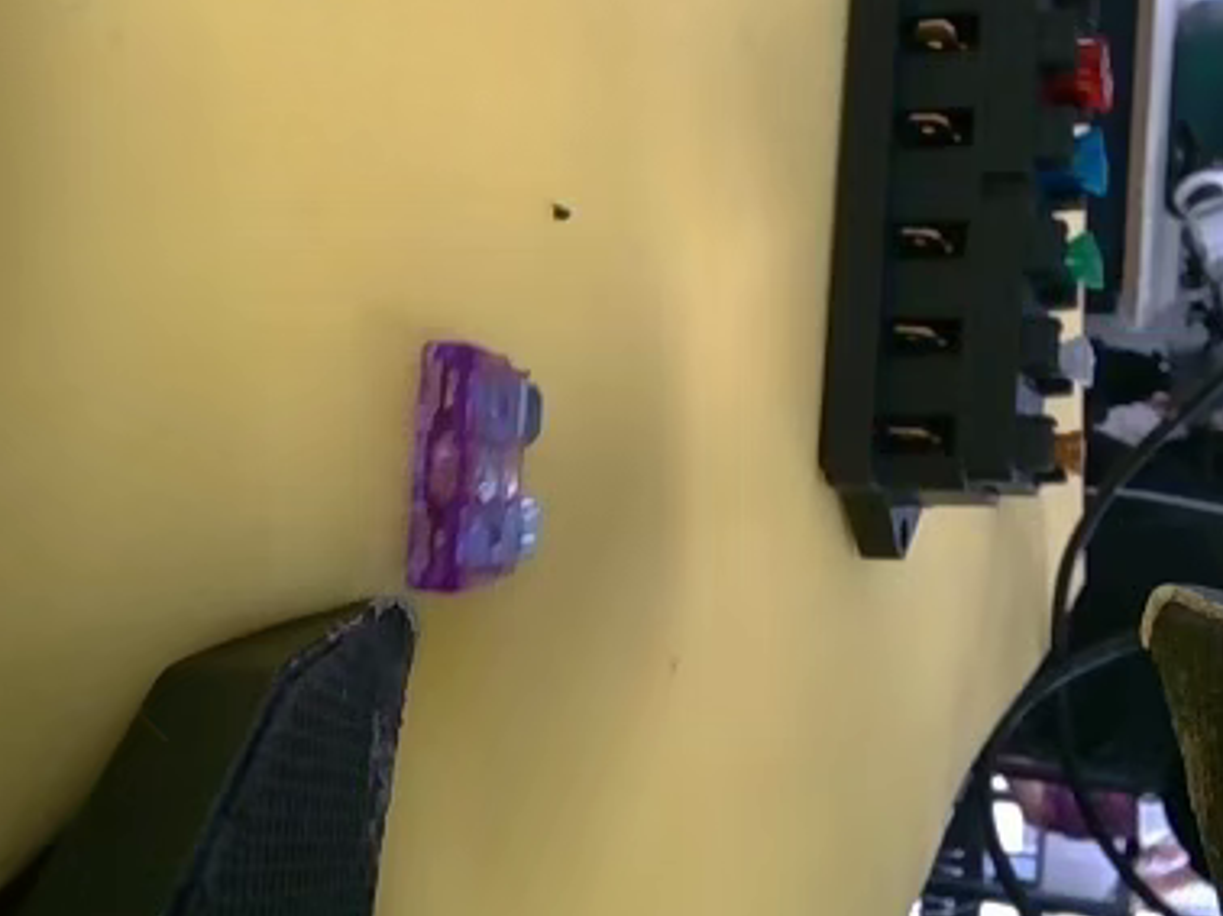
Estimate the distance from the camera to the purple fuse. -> approximately 10.2 cm
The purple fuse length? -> approximately 1.9 cm
